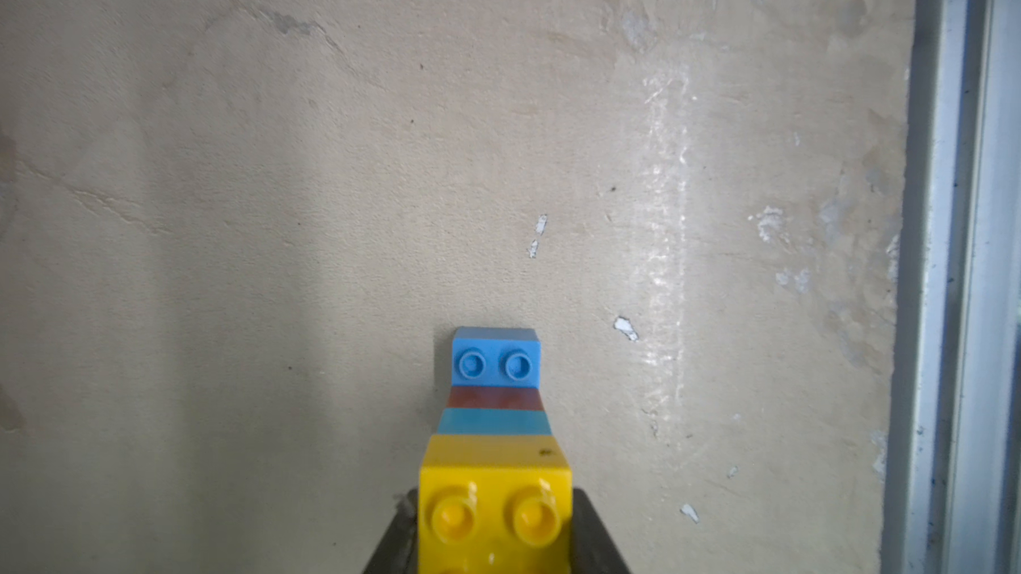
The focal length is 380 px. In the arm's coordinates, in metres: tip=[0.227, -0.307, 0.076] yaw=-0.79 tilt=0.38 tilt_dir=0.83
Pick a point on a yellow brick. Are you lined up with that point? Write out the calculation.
Yellow brick: pixel (494, 558)
Where the gripper would land: (500, 508)
Offset right in the picture ≈ -0.001 m
Offset up in the picture ≈ 0.005 m, after correcting for the viewing angle (in raw pixels, the point is below the landing spot)
Picture right, in the arm's axes = (cos(yaw), sin(yaw)) = (cos(-0.79), sin(-0.79)) = (0.704, -0.710)
Picture up, in the arm's axes = (-sin(yaw), cos(yaw)) = (0.710, 0.704)
Move = offset right · picture right + offset up · picture up = -0.001 · (0.704, -0.710) + 0.005 · (0.710, 0.704) = (0.003, 0.004) m
New position = tip + move = (0.227, -0.307) + (0.003, 0.004) = (0.230, -0.303) m
Distance to move = √(0.003² + 0.004²) = 0.005 m
Lined up (within 0.02 m)? 0.005 < 0.02, so yes
